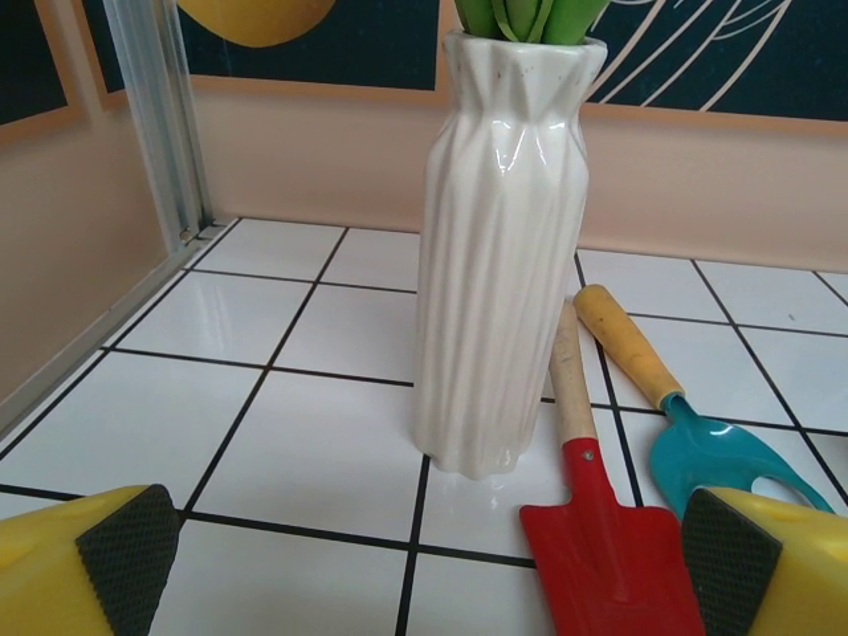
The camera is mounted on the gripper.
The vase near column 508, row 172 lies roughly 11.1 centimeters from the fingertips.
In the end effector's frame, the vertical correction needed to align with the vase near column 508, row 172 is 4.1 centimeters up.
